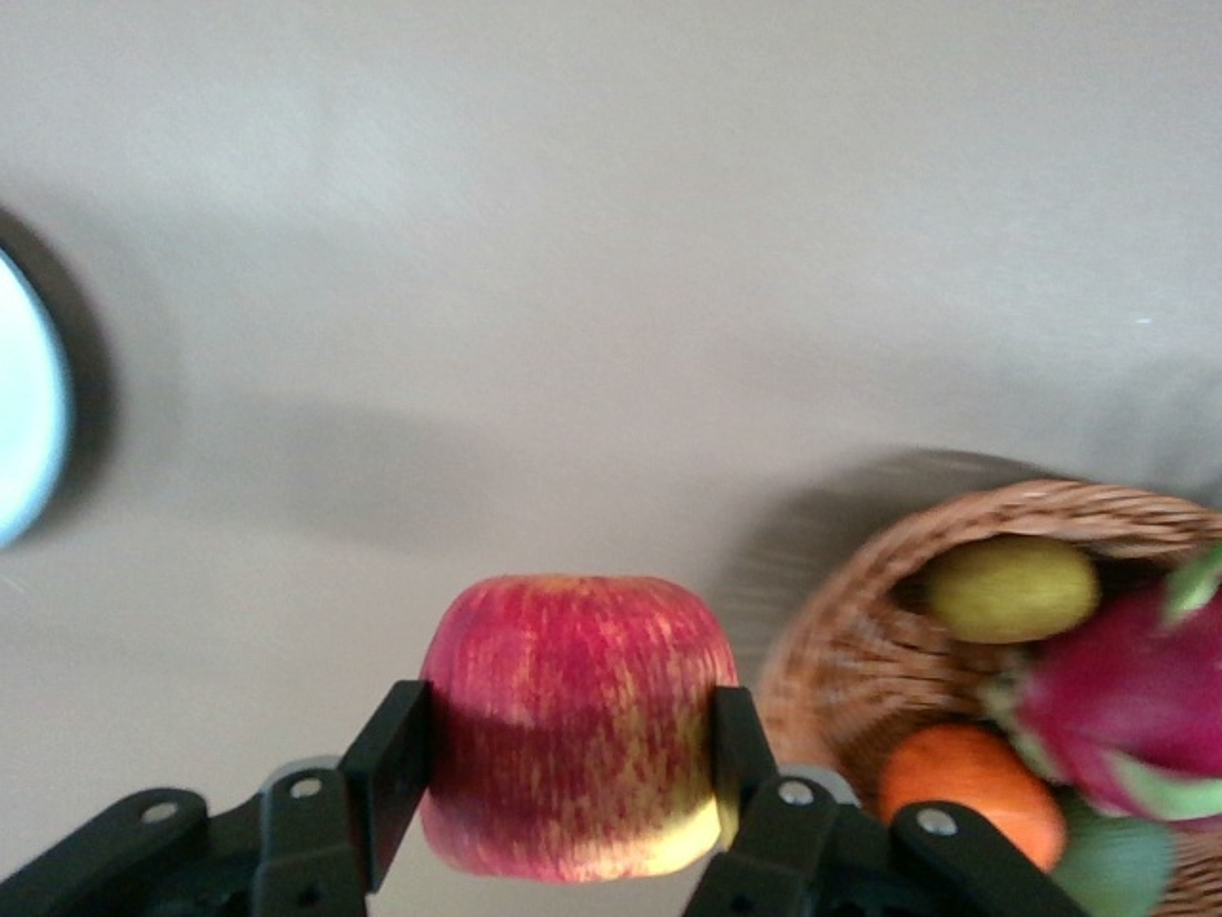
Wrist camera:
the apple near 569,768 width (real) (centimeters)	5
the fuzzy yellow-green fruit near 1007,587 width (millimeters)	45
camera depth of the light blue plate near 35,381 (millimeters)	372
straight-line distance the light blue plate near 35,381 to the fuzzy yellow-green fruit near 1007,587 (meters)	0.47
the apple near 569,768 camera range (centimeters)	13
